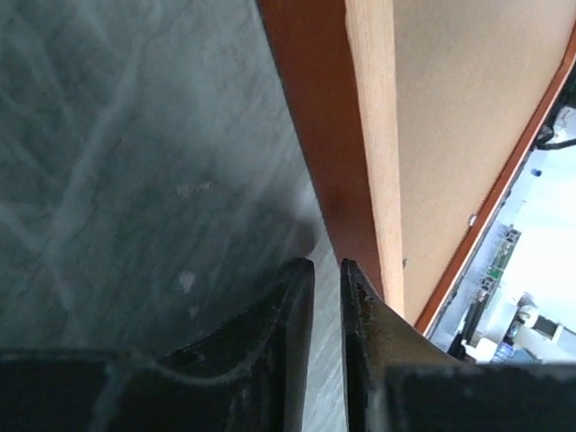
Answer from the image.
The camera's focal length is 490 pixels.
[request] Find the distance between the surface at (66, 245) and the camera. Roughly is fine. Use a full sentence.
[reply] Looking through the camera, the surface at (66, 245) is about 0.08 meters away.
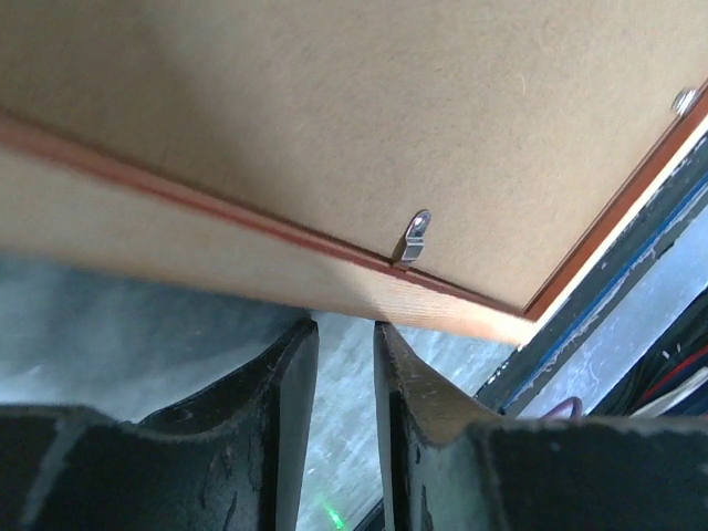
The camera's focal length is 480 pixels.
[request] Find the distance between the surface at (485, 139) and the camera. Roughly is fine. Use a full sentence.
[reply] Looking through the camera, the surface at (485, 139) is about 0.14 meters away.
